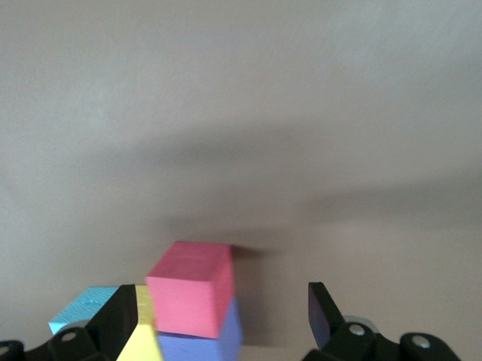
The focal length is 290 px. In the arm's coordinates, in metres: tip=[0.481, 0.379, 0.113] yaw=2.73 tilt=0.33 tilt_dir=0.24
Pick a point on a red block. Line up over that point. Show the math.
Red block: at (193, 297)
Where the gripper would land: (262, 208)
Offset right in the image ~ -0.044 m
Offset up in the image ~ -0.056 m
Image right, in the arm's axes = (cos(yaw), sin(yaw)) = (cos(2.73), sin(2.73)) = (-0.916, 0.400)
Image up, in the arm's axes = (-sin(yaw), cos(yaw)) = (-0.400, -0.916)
Move = offset right * image right + offset up * image up = -0.044 * (-0.916, 0.400) + (-0.056) * (-0.400, -0.916) = (0.063, 0.034) m
Target = tip + move = (0.481, 0.379) + (0.063, 0.034) = (0.544, 0.413) m
Length of the move = sqrt(0.063**2 + 0.034**2) = 0.072 m
Lined up to begin with (within 0.02 m)? 0.072 >= 0.02, so no
